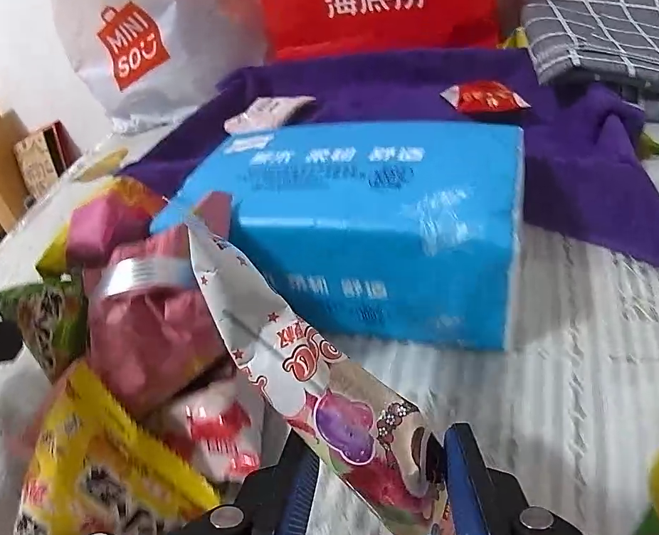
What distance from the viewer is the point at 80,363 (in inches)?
5.59

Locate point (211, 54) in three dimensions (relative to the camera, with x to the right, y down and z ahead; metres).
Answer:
(-0.131, -0.230, 0.421)

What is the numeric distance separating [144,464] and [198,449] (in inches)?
0.87

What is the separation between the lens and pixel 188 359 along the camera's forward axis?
14.4 centimetres

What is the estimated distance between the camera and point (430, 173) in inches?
6.06

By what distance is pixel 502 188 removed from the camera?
5.59 inches

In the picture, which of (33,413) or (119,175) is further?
(119,175)

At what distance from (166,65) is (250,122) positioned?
0.17 metres

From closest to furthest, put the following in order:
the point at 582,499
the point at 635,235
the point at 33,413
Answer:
1. the point at 582,499
2. the point at 635,235
3. the point at 33,413

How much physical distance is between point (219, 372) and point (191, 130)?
262 millimetres

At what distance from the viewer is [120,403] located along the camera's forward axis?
0.14 metres

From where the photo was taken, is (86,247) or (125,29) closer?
(86,247)

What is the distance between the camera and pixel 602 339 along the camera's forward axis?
151mm

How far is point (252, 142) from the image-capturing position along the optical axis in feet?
0.70

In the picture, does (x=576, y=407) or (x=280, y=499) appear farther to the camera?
(x=576, y=407)

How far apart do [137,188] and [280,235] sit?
127 mm

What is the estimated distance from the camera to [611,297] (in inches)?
6.48

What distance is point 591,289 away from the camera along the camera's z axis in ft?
0.56

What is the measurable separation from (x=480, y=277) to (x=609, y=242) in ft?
0.33

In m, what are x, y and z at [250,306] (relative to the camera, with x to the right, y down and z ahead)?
(-0.019, 0.009, 0.105)

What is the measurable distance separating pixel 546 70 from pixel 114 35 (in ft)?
1.48

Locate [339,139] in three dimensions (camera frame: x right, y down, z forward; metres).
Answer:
(0.004, -0.058, 0.192)

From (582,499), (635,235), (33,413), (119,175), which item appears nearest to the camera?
(582,499)
